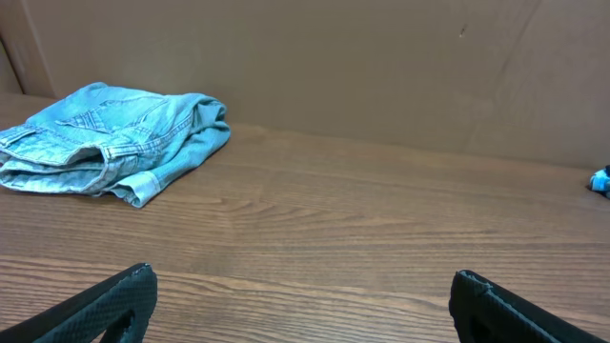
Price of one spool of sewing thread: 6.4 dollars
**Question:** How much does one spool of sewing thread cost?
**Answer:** One spool of sewing thread costs 6.4 dollars.

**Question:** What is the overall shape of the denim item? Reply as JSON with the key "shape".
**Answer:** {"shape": "irregular, crumpled heap"}

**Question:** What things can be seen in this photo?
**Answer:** There is a crumpled piece of blue denim, a brown wooden surface, a plain brown wall behind it, two dark gripper fingers and a bit of something blue and black at the right edge.

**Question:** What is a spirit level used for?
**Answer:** A spirit level is used to check whether a surface is perfectly horizontal or vertical.

**Question:** Find the distance between the brown cardboard wall near column 381, row 67 and the camera. Measure in mm.
**Answer:** The picture puts the brown cardboard wall near column 381, row 67 at a depth of 546 mm.

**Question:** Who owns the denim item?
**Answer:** The photo doesn't show who owns it, so I can't tell.

